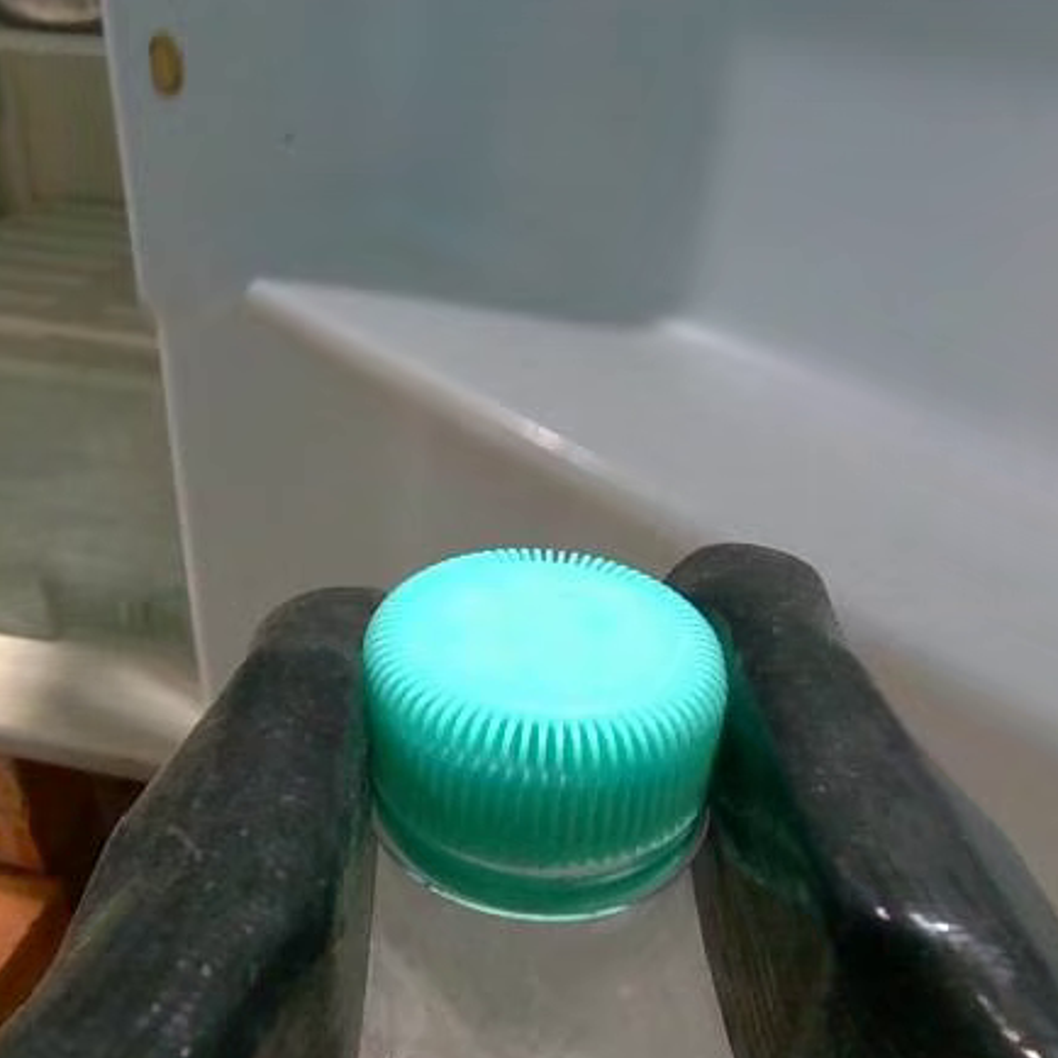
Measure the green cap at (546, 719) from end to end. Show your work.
True size ≈ 3.2 cm
Edges: (546, 552), (546, 917)
Size in pixels = 917 − 552 = 365 px
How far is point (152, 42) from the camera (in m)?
0.265
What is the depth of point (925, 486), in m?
0.195
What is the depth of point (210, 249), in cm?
29.5
